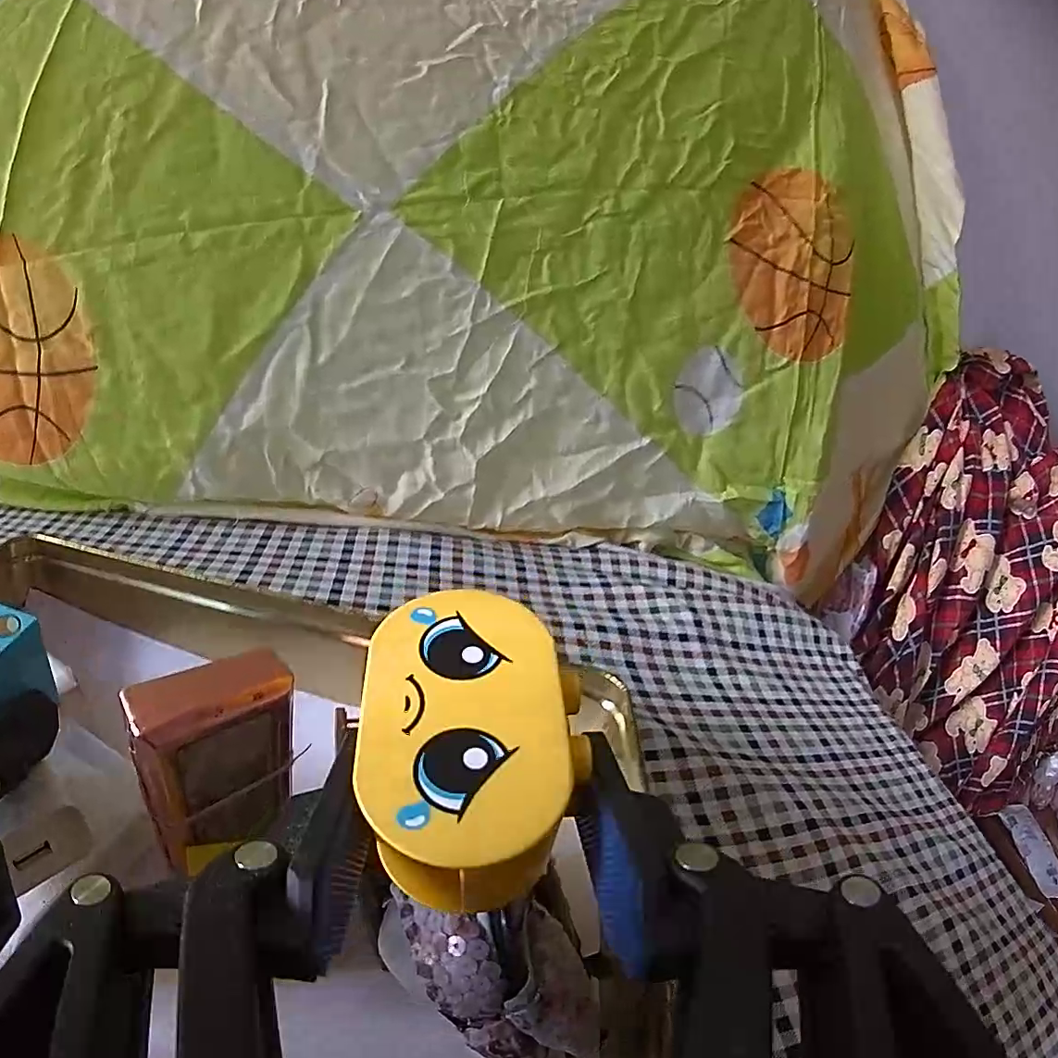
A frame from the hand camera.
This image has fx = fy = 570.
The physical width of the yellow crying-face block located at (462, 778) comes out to 0.038 m.
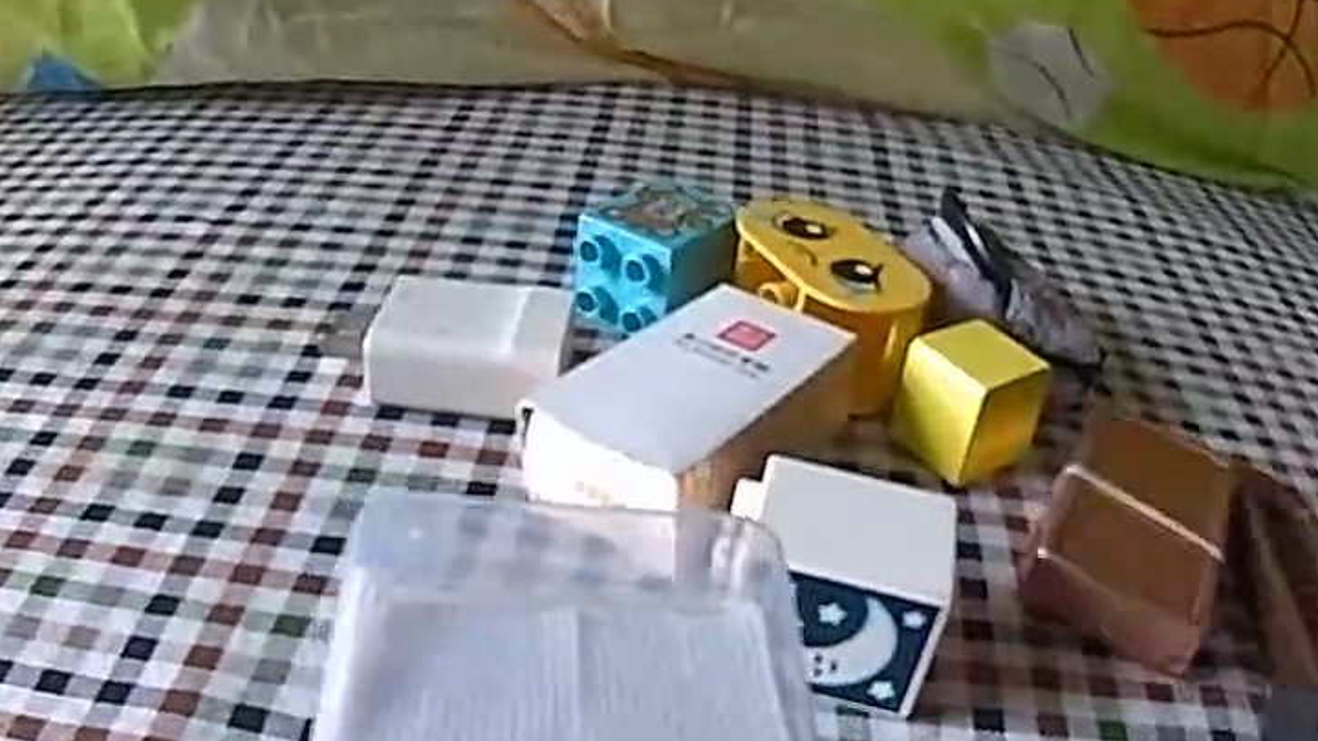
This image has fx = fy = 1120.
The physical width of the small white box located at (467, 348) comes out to 0.048 m.
